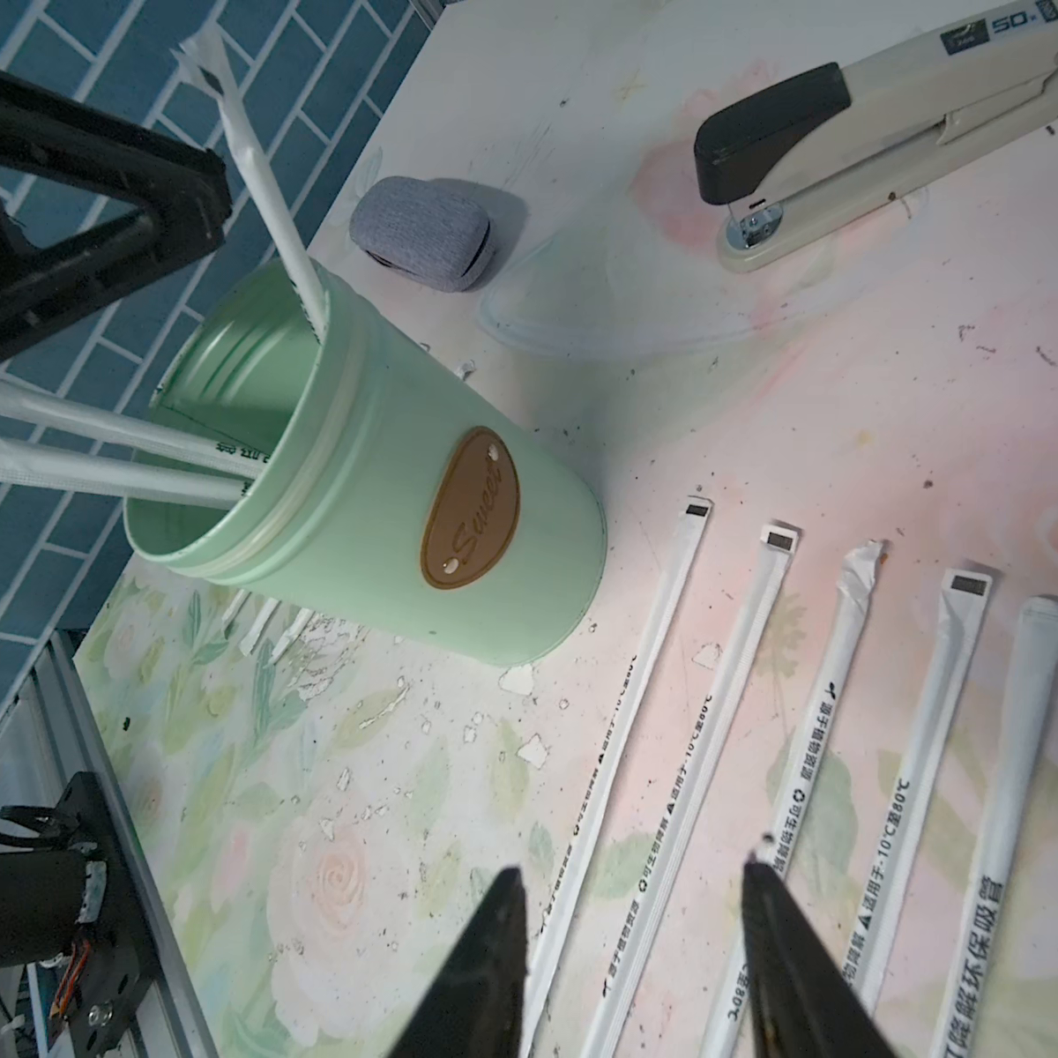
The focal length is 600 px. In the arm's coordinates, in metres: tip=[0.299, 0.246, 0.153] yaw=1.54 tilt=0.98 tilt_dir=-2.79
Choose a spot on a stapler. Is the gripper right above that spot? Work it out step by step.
Stapler: at (835, 141)
Where the gripper would land: (817, 862)
Gap right in the image ≈ 0.050 m
Gap up in the image ≈ 0.262 m
Image right, in the arm's axes = (cos(yaw), sin(yaw)) = (cos(1.54), sin(1.54)) = (0.031, 1.000)
Image up, in the arm's axes = (-sin(yaw), cos(yaw)) = (-1.000, 0.031)
Move = gap right * image right + gap up * image up = 0.050 * (0.031, 1.000) + 0.262 * (-1.000, 0.031) = (-0.260, 0.058) m
Target = tip + move = (0.299, 0.246) + (-0.260, 0.058) = (0.039, 0.304) m
Distance to move = sqrt((-0.260)^2 + 0.058^2) = 0.266 m
Lined up (within 0.02 m)? 0.266 >= 0.02, so no
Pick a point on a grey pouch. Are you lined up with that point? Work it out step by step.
Grey pouch: at (418, 226)
Where the gripper would land: (817, 862)
Gap right in the image ≈ -0.220 m
Gap up in the image ≈ 0.373 m
Image right, in the arm's axes = (cos(yaw), sin(yaw)) = (cos(1.54), sin(1.54)) = (0.031, 1.000)
Image up, in the arm's axes = (-sin(yaw), cos(yaw)) = (-1.000, 0.031)
Move = gap right * image right + gap up * image up = -0.220 * (0.031, 1.000) + 0.373 * (-1.000, 0.031) = (-0.380, -0.208) m
Target = tip + move = (0.299, 0.246) + (-0.380, -0.208) = (-0.081, 0.038) m
Distance to move = sqrt((-0.380)^2 + (-0.208)^2) = 0.433 m
Lined up (within 0.02 m)? 0.433 >= 0.02, so no
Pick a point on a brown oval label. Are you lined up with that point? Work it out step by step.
Brown oval label: at (477, 504)
Where the gripper would land: (817, 862)
Gap right in the image ≈ -0.087 m
Gap up in the image ≈ 0.109 m
Image right, in the arm's axes = (cos(yaw), sin(yaw)) = (cos(1.54), sin(1.54)) = (0.031, 1.000)
Image up, in the arm's axes = (-sin(yaw), cos(yaw)) = (-1.000, 0.031)
Move = gap right * image right + gap up * image up = -0.087 * (0.031, 1.000) + 0.109 * (-1.000, 0.031) = (-0.112, -0.084) m
Target = tip + move = (0.299, 0.246) + (-0.112, -0.084) = (0.187, 0.162) m
Distance to move = sqrt((-0.112)^2 + (-0.084)^2) = 0.140 m
Lined up (within 0.02 m)? 0.140 >= 0.02, so no
